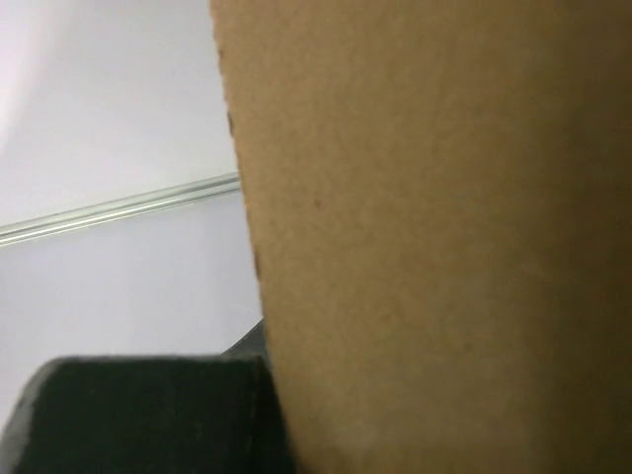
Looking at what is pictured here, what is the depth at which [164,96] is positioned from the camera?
51.4cm

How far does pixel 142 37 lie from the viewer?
1.382 ft

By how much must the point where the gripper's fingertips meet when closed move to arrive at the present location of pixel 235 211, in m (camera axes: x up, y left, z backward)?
(0.069, 0.152, -0.610)

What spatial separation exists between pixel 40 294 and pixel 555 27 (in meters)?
0.91

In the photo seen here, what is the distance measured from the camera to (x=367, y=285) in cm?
4.9

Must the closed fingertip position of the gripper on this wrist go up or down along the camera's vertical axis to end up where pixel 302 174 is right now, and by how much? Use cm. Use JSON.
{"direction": "up", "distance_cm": 2.7}

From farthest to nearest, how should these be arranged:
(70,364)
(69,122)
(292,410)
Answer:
(69,122), (292,410), (70,364)

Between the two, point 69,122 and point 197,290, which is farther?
point 197,290

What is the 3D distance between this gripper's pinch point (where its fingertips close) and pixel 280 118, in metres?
0.10

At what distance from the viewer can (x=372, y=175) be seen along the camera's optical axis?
48 mm

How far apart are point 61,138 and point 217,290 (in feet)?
1.14

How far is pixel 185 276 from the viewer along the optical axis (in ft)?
2.40

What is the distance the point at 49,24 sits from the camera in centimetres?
38.4

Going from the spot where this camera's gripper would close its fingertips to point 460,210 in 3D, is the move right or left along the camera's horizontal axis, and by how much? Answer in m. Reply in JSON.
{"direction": "right", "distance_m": 0.019}

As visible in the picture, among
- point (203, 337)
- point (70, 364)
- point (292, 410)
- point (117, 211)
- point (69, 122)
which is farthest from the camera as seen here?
point (117, 211)

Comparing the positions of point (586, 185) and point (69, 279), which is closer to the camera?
point (586, 185)

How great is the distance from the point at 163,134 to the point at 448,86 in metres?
0.62

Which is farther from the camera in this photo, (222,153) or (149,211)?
(149,211)

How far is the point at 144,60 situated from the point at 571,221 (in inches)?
20.26

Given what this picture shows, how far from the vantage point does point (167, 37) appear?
428 millimetres

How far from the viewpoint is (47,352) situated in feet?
2.35

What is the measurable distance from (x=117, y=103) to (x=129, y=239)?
327mm

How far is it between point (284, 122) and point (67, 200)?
0.82 metres

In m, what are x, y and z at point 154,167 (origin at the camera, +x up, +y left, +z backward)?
(0.124, 0.282, -0.680)

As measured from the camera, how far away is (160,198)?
757 mm

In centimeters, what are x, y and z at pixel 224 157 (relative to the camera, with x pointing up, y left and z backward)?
(14.5, 16.2, -69.7)

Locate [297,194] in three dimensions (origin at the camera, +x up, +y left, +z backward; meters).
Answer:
(0.006, 0.002, -0.054)
